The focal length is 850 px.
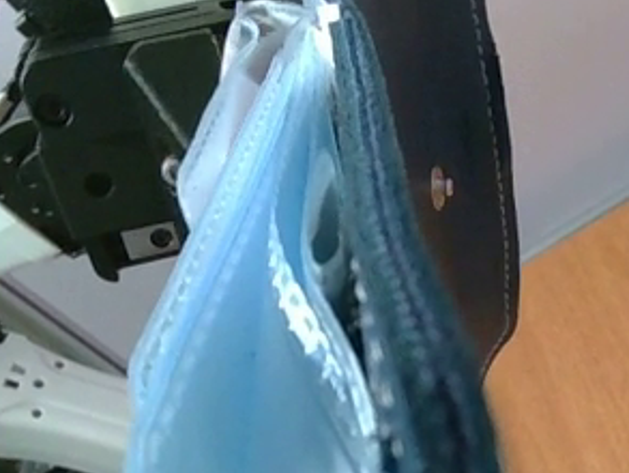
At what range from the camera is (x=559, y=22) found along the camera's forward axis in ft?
2.25

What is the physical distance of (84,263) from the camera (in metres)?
0.81

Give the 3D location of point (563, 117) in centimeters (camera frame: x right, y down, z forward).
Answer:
(21.7, -10.3, 73.3)

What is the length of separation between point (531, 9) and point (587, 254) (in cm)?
20.1

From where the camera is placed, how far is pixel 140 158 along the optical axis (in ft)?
0.71

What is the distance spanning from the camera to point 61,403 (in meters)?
0.49

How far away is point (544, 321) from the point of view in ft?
2.20

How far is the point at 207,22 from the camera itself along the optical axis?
7.59 inches

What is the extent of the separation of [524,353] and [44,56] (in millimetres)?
534

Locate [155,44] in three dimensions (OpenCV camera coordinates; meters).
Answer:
(-0.033, -0.040, 0.188)

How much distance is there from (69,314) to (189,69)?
695mm

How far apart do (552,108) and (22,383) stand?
0.48 metres

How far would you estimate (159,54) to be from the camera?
0.19 metres

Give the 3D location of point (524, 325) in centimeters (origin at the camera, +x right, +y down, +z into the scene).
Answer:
(17.4, 7.3, 68.2)

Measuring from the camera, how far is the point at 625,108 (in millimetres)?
730

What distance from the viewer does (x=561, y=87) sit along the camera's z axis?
71.7 centimetres
